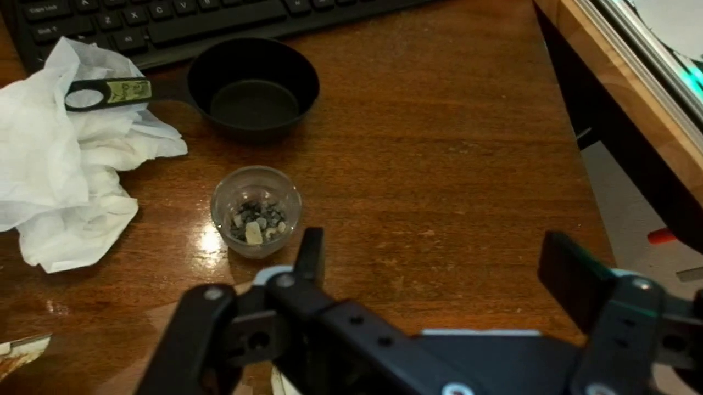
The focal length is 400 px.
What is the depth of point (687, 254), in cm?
67.7
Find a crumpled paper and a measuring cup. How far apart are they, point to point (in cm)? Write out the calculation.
Crumpled paper: at (82, 164), depth ≈ 24.3 cm
Measuring cup: at (254, 105), depth ≈ 32.2 cm
Offset across the image ≈ 10.0 cm
Depth offset = 32.2 − 24.3 = 7.9 cm
Distance = √(offset across the image² + depth offset²) = √(10.0² + 7.9²) = 12.7 cm
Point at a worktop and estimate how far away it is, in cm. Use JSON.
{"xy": [429, 164], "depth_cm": 34.3}
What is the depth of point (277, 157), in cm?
31.2
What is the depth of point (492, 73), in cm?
40.0
